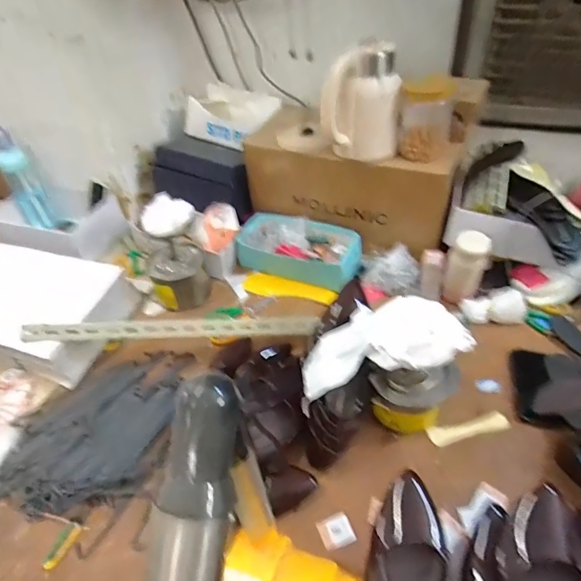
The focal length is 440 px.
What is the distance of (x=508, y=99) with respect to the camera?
1.042m

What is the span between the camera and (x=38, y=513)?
0.719 metres

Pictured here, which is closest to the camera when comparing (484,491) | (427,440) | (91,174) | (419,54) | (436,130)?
(484,491)

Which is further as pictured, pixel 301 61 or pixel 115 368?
pixel 301 61

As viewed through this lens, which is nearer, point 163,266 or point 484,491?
point 484,491

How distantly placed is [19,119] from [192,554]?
1239 mm

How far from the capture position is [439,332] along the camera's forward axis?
66.5 cm

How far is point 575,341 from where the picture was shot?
2.886ft

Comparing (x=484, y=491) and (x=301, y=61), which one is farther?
(x=301, y=61)

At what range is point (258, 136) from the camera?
3.482ft

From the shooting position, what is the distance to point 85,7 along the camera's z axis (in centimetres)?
99.2

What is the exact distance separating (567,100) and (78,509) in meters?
1.409

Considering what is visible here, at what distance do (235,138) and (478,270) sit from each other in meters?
0.734

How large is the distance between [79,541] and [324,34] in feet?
3.812

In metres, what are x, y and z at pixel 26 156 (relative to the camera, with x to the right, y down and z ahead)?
(-0.726, -0.369, 1.198)

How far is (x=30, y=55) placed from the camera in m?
1.026

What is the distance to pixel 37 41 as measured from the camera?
99.6cm

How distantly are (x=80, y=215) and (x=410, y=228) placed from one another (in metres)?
0.940

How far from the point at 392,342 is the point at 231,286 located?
53.1 cm

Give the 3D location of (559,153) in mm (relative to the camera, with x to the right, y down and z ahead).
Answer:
(633, -321, 1025)

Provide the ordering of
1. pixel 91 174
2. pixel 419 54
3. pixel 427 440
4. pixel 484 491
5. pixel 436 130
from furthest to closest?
pixel 91 174 > pixel 419 54 > pixel 436 130 > pixel 427 440 > pixel 484 491

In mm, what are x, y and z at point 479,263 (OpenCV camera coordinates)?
(403, -58, 933)

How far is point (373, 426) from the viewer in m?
0.779
